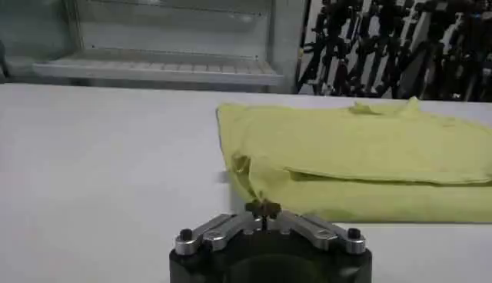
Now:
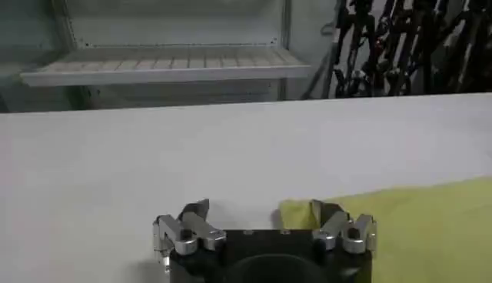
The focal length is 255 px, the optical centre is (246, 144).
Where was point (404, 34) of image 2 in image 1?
[372, 56]
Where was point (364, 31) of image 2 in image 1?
[335, 50]
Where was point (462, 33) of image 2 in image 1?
[423, 60]
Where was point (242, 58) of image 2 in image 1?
[227, 66]
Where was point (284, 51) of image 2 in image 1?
[265, 64]
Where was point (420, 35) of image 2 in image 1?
[388, 59]
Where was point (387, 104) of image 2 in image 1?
[321, 100]
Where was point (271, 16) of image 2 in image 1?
[258, 33]
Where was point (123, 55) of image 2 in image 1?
[123, 57]
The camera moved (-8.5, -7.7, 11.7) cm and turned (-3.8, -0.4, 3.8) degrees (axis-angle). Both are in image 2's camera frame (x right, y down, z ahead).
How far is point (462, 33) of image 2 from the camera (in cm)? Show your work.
Match in image 1: (423, 60)
Lens distortion: small
With the camera's turn undone = (423, 60) rotated by (3.8, 0.4, -3.8) degrees = (424, 28)
Parallax in x = 424 - 462 = -38 px
Pixels from centre = 424 - 246 = 178 px
Depth = (focal length * move right - pixels from centre * move ahead) / parallax = (255 * (-8.5) - 178 * 11.7) / (-38) = (-2167.5 - 2082.6) / (-38) = -4250.1 / (-38) = 111.8 cm
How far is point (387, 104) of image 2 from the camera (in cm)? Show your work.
Match in image 1: (321, 100)
Lens distortion: small
With the camera's turn undone = (321, 100) rotated by (3.8, 0.4, -3.8) degrees = (320, 77)
Parallax in x = 320 - 387 = -67 px
Pixels from centre = 320 - 246 = 74 px
Depth = (focal length * move right - pixels from centre * move ahead) / parallax = (255 * (-8.5) - 74 * 11.7) / (-67) = (-2167.5 - 865.8) / (-67) = -3033.3 / (-67) = 45.3 cm
